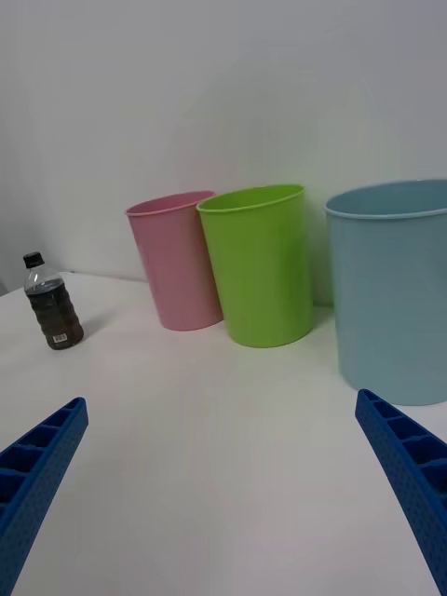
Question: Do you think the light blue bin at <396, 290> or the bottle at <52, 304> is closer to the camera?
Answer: the light blue bin

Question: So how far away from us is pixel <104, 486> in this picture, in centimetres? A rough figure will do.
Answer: 39 centimetres

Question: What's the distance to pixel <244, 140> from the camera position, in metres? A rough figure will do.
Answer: 0.57 metres

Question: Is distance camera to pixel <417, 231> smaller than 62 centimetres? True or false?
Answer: true

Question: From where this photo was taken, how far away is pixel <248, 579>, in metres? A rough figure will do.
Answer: 0.29 metres

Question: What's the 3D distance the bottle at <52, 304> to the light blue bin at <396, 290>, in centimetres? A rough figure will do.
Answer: 54 centimetres

